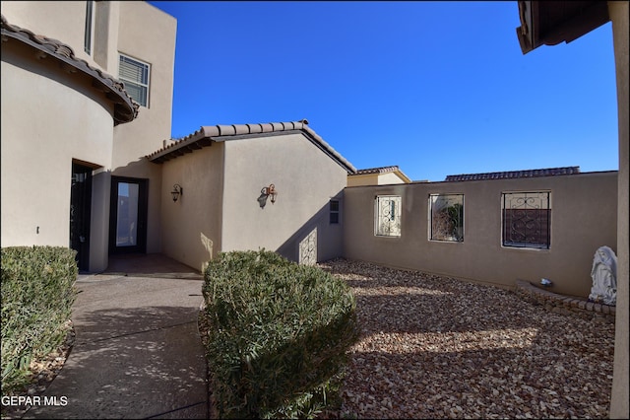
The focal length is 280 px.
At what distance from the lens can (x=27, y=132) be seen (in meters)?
3.66

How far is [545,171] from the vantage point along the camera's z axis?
14156 mm

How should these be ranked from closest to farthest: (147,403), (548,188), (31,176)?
(147,403)
(31,176)
(548,188)

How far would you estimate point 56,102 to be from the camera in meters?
5.04

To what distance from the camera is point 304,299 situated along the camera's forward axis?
8.94 ft

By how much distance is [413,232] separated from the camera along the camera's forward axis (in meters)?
9.73

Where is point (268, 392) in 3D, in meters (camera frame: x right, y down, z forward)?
(-0.39, 1.54, 2.37)

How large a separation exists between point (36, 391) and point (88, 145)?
549 cm

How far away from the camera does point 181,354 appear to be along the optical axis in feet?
12.3

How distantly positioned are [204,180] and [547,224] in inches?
389

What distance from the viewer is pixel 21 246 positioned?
3.87m

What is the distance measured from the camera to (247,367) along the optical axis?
8.02ft

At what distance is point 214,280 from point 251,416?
1695mm

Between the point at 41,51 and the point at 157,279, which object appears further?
the point at 157,279

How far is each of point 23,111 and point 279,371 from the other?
4.53 meters

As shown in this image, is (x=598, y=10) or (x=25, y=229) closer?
(x=598, y=10)

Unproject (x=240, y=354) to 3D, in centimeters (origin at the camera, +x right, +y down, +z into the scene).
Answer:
(-66, 128, 249)

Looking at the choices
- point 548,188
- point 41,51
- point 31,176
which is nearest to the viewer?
point 31,176

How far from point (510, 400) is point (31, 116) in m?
7.13

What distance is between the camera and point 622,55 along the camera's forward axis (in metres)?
2.21

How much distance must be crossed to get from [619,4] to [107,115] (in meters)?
9.77

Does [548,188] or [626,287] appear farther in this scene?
[548,188]

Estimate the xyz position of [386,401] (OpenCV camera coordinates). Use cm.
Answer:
(79, 211, 311)
